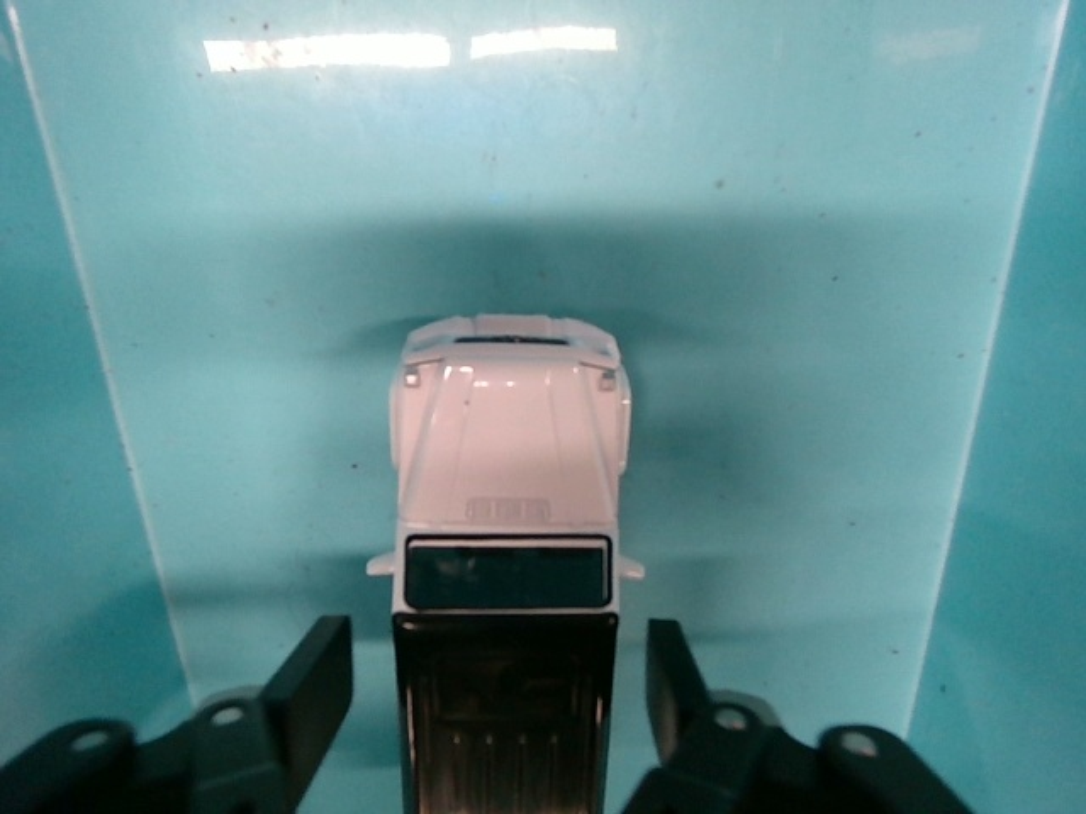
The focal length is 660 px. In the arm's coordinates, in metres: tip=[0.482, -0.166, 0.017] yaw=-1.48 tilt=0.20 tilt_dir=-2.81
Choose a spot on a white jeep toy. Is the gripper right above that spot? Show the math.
White jeep toy: at (509, 494)
Spot straight below the gripper: (503, 648)
Error right in the picture ≈ 0.003 m
Error up in the picture ≈ 0.053 m
Picture right, in the arm's axes = (cos(yaw), sin(yaw)) = (cos(-1.48), sin(-1.48)) = (0.091, -0.996)
Picture up, in the arm's axes = (-sin(yaw), cos(yaw)) = (0.996, 0.091)
Move = error right · picture right + error up · picture up = 0.003 · (0.091, -0.996) + 0.053 · (0.996, 0.091) = (0.053, 0.002) m
Target = tip + move = (0.482, -0.166) + (0.053, 0.002) = (0.535, -0.164) m
Distance to move = √(0.053² + 0.002²) = 0.053 m
Lined up (within 0.02 m)? 0.053 ≥ 0.02, so no
